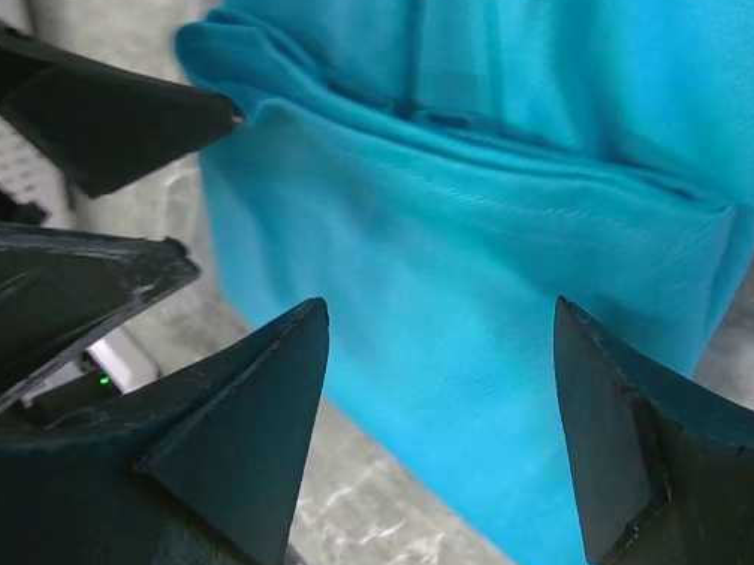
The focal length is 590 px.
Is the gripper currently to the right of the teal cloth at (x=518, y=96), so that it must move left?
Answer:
No
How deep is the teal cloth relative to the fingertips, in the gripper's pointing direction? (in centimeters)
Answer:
About 4.4 centimetres along the axis.
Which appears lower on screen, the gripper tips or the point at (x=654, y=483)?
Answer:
The point at (x=654, y=483) is lower in the camera image.
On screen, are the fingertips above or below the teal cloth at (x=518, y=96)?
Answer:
The fingertips appear below the teal cloth at (x=518, y=96) in the shot.
